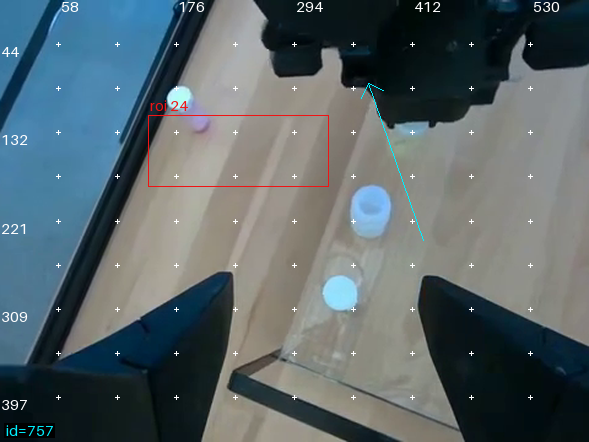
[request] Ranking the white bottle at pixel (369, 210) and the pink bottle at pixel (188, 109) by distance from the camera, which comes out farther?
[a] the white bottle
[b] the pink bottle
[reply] b
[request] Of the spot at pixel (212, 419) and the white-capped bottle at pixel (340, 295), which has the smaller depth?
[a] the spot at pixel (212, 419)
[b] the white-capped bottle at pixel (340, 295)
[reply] b
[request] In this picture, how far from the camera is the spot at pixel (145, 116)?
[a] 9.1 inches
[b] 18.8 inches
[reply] b
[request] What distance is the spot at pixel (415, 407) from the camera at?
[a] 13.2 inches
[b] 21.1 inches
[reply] a
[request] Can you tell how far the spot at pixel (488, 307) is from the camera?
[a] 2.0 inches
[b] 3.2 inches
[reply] b
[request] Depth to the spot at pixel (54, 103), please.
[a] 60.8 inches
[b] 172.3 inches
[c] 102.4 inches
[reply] a
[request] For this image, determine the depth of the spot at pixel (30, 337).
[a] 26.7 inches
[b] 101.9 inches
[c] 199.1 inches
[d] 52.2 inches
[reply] d
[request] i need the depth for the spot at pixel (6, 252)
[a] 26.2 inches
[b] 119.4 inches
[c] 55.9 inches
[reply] c
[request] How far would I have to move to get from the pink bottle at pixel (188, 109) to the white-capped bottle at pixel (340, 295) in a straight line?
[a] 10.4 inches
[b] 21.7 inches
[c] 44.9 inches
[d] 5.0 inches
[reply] a
